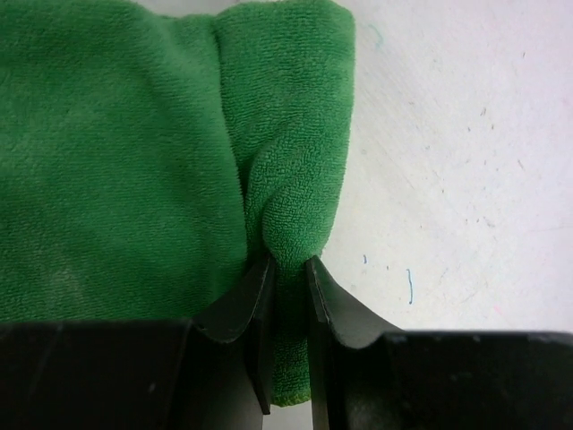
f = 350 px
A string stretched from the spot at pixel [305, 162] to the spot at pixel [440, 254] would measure 15.0 centimetres.
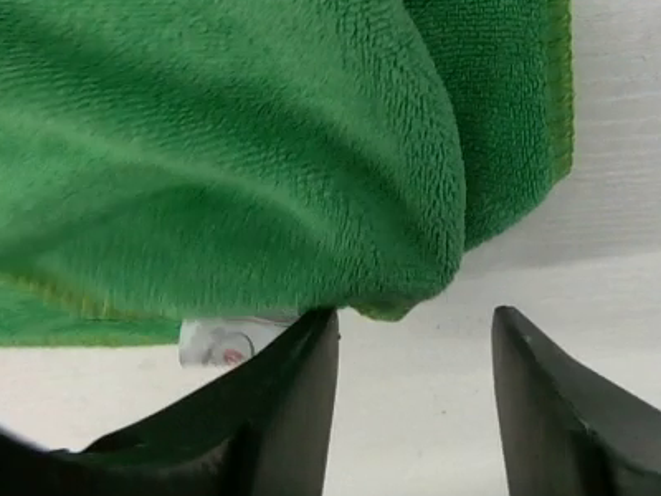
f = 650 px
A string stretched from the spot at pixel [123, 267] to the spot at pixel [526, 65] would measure 9.9 centimetres.
